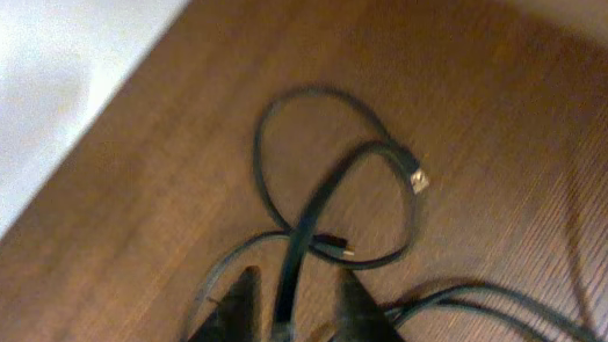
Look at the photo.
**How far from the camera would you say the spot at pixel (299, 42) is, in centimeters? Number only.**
31.5

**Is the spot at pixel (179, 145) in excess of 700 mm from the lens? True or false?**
False

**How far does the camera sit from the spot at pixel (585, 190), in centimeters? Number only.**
25.9

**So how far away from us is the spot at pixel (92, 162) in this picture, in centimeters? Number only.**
32.0

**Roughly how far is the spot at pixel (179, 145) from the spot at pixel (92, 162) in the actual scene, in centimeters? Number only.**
8.1

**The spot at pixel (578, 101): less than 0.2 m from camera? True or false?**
False

